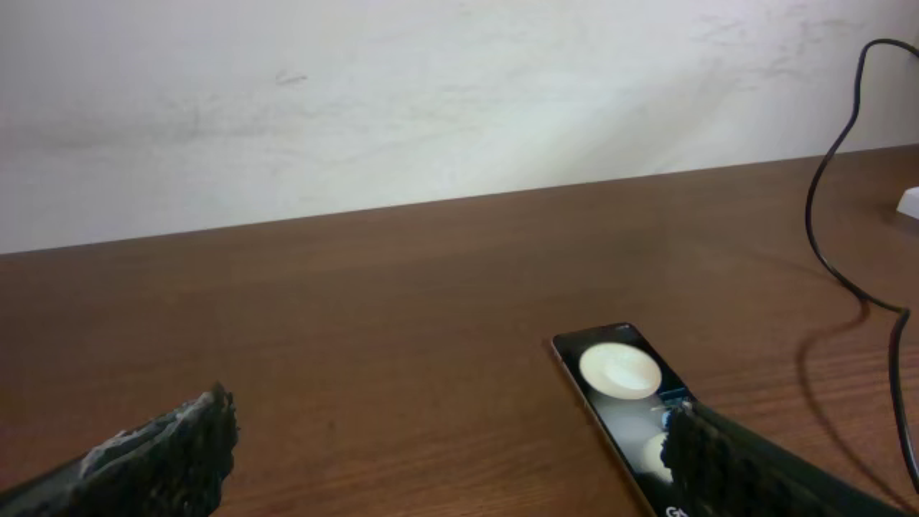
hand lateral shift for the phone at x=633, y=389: right: 11.9 cm
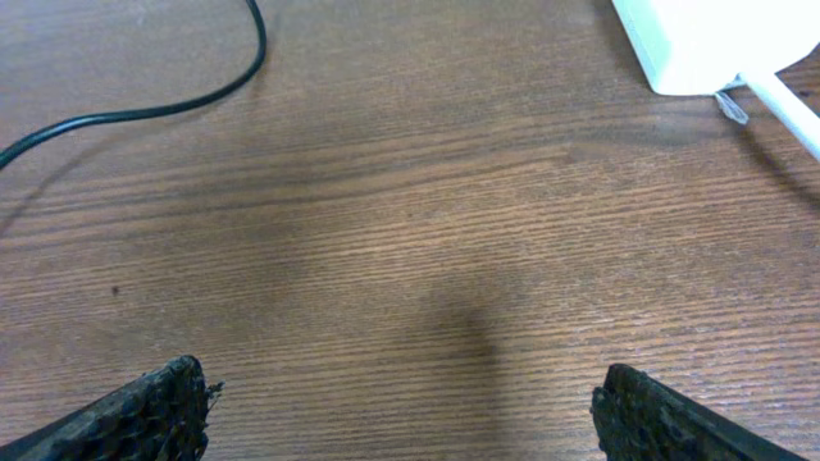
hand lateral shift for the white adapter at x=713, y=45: right: 11.8 cm
